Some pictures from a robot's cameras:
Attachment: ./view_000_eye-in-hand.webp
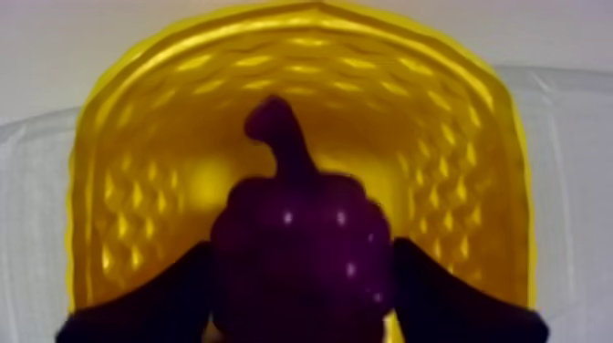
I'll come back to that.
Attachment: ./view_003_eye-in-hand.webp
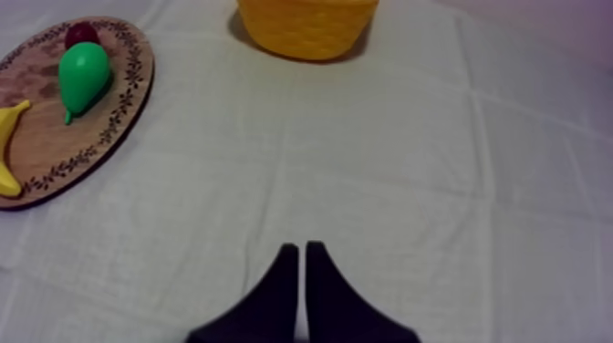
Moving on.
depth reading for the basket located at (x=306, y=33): 36.8 cm
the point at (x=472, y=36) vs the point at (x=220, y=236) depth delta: 21.7 cm
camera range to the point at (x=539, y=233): 33.5 cm
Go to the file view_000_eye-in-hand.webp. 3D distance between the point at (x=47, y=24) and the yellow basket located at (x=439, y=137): 31.2 cm
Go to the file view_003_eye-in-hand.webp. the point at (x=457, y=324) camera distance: 27.6 cm
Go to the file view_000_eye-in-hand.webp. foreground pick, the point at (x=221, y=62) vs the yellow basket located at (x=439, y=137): the point at (x=221, y=62)
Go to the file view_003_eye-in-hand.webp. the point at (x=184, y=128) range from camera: 34.8 cm
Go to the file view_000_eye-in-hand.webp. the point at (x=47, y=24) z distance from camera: 21.8 cm
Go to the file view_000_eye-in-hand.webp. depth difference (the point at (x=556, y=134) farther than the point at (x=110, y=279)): 11.4 cm
